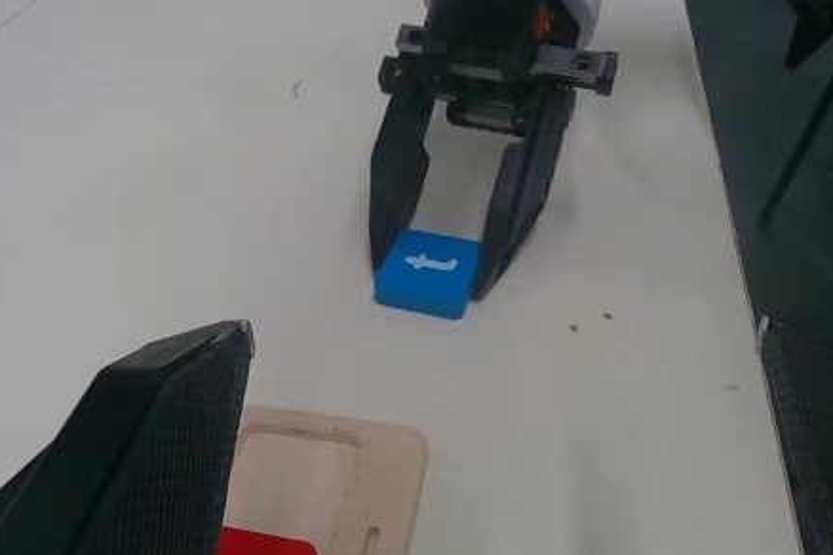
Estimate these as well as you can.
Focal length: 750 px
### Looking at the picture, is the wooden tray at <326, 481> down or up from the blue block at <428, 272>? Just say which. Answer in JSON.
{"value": "down"}

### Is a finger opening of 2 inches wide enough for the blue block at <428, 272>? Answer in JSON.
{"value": true}

